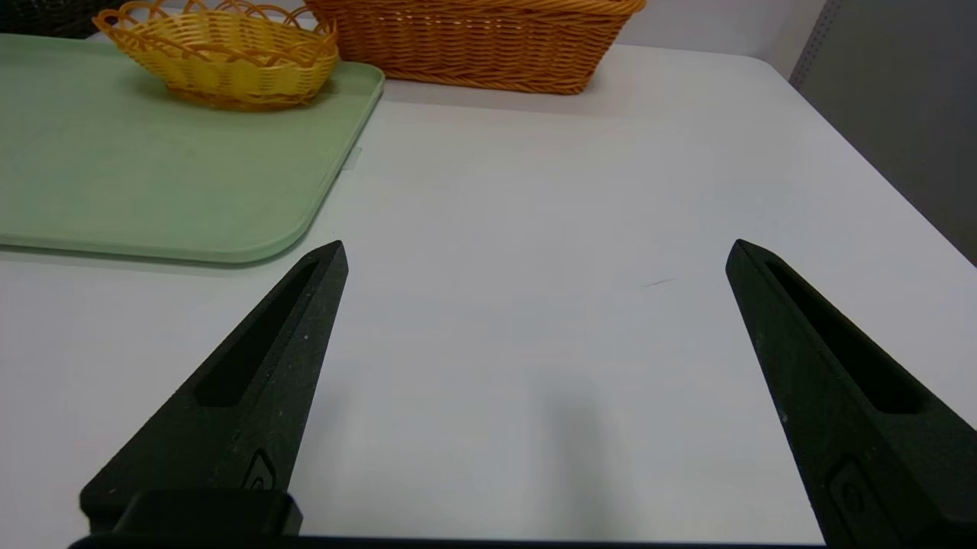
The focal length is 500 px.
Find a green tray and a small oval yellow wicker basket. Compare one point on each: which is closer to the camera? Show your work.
Green tray: pixel (150, 176), depth ≈ 30.9 cm
Small oval yellow wicker basket: pixel (242, 62), depth ≈ 34.0 cm
Depths: 30.9 < 34.0
Closer: green tray
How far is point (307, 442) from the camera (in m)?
0.188
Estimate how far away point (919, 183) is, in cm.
66.9
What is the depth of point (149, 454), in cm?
6.4
